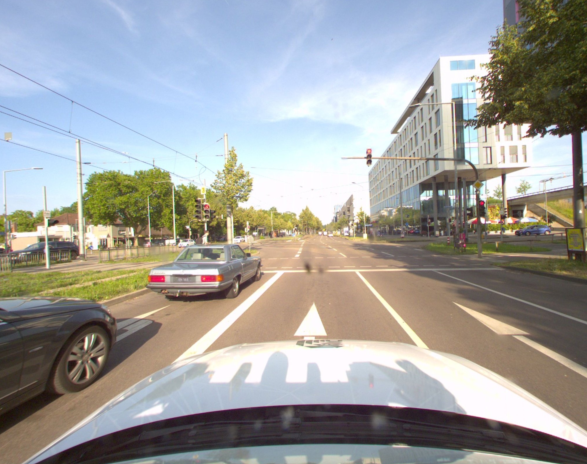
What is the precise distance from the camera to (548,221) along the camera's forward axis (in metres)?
47.7

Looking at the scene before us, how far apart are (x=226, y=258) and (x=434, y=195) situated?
50177 millimetres

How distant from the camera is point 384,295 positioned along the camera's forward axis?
6652 millimetres

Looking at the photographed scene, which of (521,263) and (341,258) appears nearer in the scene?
(521,263)

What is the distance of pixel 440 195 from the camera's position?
5473 centimetres

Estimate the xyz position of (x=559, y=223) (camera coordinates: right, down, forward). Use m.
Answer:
(53.09, -1.60, 52.24)

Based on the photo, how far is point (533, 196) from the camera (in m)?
51.7

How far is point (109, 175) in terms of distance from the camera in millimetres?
51715

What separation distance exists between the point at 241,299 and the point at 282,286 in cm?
168

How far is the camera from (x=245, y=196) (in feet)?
65.4

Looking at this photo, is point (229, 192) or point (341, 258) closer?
point (341, 258)

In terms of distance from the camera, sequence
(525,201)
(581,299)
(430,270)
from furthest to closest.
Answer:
(525,201), (430,270), (581,299)

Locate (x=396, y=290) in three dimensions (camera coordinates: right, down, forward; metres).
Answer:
(2.71, 1.51, 7.20)

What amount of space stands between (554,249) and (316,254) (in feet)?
48.6

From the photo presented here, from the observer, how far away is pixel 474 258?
1423 centimetres

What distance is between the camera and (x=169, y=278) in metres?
6.20

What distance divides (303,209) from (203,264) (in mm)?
68888

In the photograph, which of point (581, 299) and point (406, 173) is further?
point (406, 173)

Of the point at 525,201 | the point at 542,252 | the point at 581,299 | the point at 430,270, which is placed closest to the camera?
the point at 581,299

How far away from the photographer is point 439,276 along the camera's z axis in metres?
9.29

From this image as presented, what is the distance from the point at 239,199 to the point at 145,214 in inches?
1943

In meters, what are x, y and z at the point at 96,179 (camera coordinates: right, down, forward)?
(-34.12, -9.10, 52.15)

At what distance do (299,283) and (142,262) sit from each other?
13.9 m
